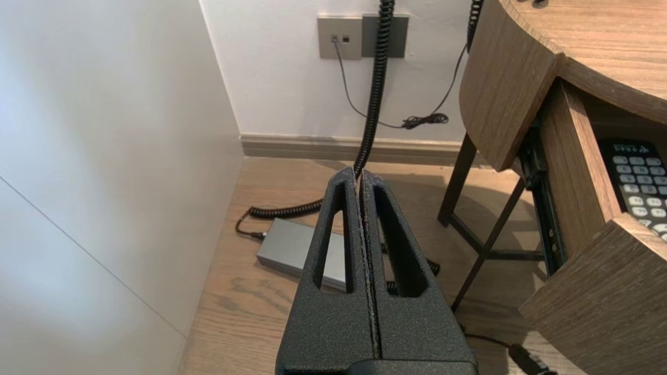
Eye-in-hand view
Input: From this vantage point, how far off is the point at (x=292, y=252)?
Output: That's 31.2 in.
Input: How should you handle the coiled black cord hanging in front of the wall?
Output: Hold it gently and avoid yanking it, so that neither the cord nor whatever it is attached to gets damaged.
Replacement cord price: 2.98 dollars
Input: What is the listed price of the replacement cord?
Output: The replacement cord is listed at 2.98 dollars.
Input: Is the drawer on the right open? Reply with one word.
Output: Yes
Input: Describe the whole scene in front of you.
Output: My black gripper points toward the corner of a room with pale walls and a wood floor, where a flat grey box lies near coiled black cords. On the right is a wooden piece of furniture with dark legs and an open drawer holding a dark device with light buttons. Two square plates, one light and one dark, are mounted on the back wall.
